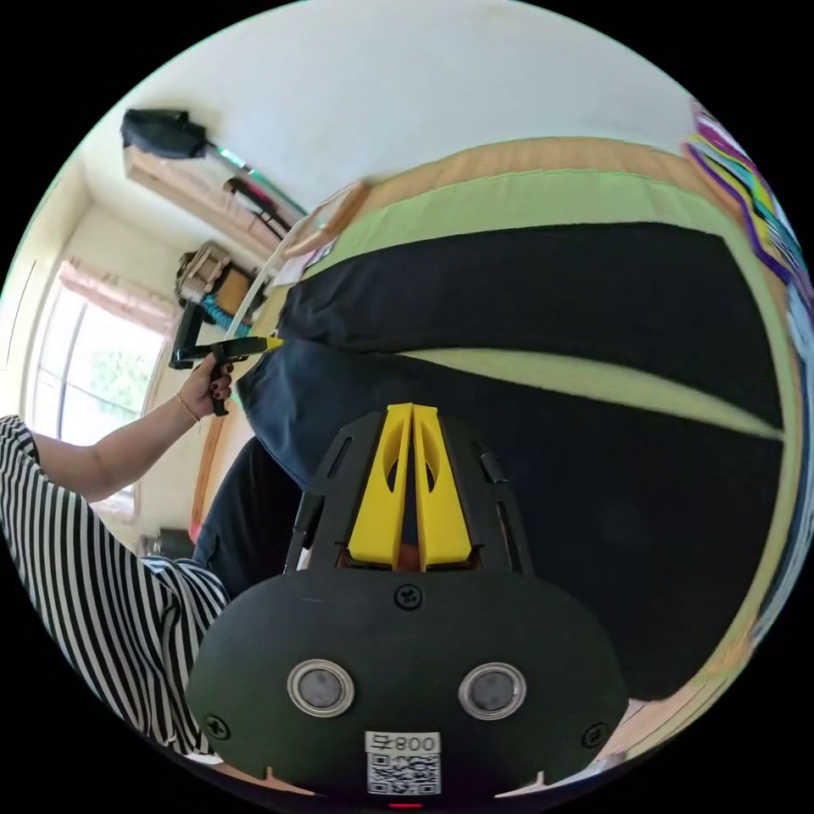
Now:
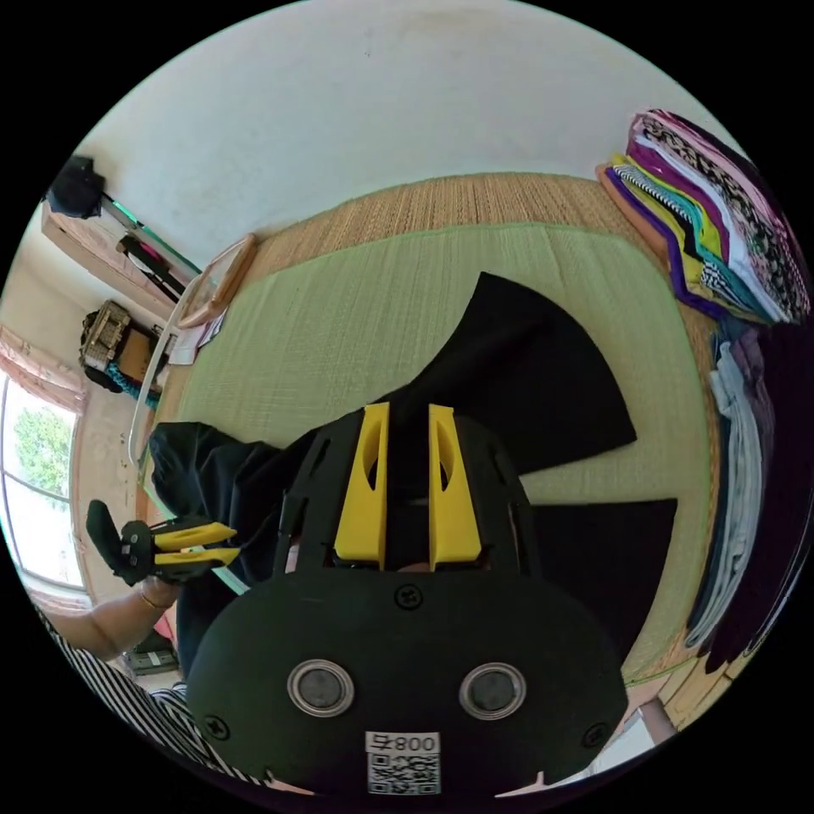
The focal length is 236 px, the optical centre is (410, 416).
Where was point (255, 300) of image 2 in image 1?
[367, 226]
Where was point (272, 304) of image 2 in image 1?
[385, 227]
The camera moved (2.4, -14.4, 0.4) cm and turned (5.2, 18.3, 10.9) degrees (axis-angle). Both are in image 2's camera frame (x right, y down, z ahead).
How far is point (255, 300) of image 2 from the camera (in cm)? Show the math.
Match in image 1: (367, 226)
Lens distortion: too large to triangulate
Depth ≈ 52.3 cm
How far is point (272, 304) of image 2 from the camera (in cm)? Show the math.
Match in image 1: (385, 227)
Lens distortion: too large to triangulate
Depth ≈ 48.3 cm
